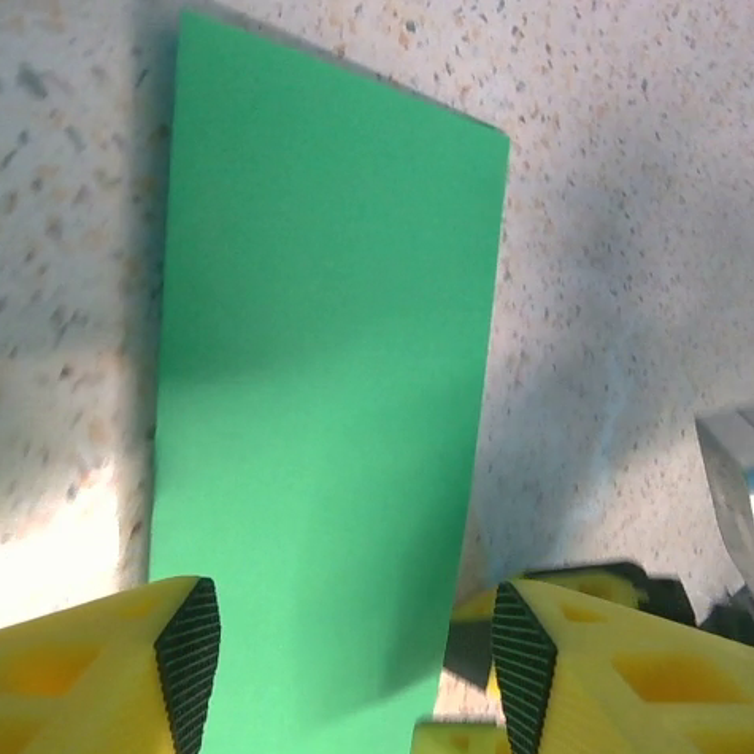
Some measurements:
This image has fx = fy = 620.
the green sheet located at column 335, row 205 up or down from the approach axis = up
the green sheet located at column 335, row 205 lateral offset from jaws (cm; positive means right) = -0.5
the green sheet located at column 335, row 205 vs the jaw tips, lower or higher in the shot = higher
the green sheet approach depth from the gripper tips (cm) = 7.3
